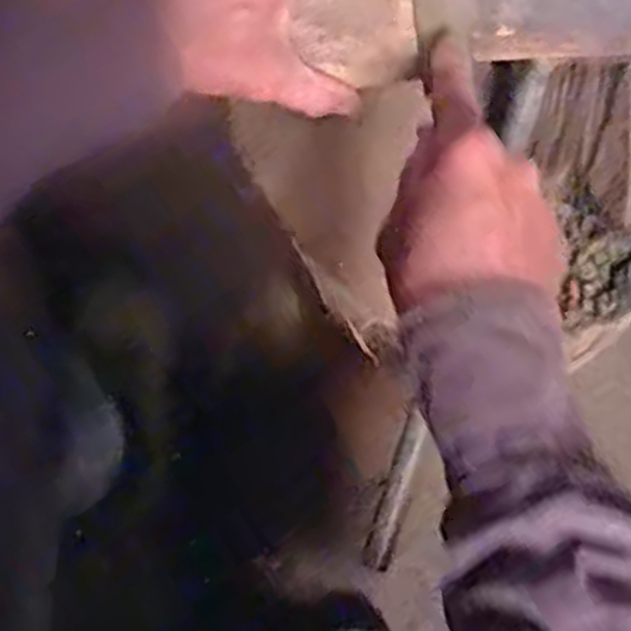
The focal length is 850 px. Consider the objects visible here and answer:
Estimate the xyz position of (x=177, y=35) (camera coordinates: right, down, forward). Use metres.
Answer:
(-0.067, -0.136, 0.400)

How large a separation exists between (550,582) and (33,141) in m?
0.389

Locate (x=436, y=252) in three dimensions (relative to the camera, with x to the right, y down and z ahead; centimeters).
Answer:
(5.0, -2.7, 34.8)

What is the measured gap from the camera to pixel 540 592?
299mm

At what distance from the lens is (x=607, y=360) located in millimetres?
876

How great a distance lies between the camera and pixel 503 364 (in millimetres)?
324

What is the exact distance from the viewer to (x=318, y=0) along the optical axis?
0.426 meters

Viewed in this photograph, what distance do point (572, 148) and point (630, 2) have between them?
159 mm

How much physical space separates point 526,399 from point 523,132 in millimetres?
347

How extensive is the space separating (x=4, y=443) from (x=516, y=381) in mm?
379

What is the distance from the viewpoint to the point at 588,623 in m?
0.293

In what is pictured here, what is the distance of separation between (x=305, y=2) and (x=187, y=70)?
2.87 inches

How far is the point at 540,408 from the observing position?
320 millimetres

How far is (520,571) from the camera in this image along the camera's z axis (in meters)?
0.304

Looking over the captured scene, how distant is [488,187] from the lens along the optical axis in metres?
0.346

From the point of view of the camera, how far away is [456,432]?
325mm

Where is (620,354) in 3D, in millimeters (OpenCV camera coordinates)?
(315, 38, 873)
